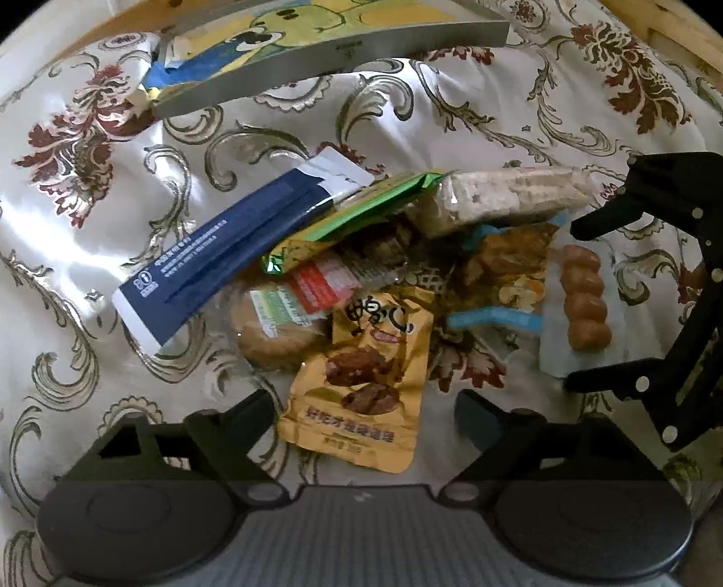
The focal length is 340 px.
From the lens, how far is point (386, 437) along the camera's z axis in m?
0.147

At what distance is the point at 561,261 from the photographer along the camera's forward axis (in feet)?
0.551

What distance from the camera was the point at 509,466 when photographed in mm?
66

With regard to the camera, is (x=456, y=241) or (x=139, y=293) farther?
(x=456, y=241)

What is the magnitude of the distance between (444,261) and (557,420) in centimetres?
11.1

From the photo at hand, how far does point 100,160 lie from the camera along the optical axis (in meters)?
0.179

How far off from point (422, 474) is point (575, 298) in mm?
123

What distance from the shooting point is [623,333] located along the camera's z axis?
0.518ft

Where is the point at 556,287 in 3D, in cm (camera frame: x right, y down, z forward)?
(10.5, -1.4, 16.2)

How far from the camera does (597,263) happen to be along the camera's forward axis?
6.56 inches

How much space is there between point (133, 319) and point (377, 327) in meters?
0.126

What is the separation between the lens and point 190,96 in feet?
0.644

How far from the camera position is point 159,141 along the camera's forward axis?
0.180m

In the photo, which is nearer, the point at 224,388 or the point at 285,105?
the point at 224,388

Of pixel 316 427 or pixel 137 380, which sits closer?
pixel 316 427

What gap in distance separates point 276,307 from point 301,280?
0.90 inches

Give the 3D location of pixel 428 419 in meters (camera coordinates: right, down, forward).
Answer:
(0.030, 0.050, 0.151)

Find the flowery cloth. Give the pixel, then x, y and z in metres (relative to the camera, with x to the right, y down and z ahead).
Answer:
[91,190], at (-0.220, -0.099, 0.188)
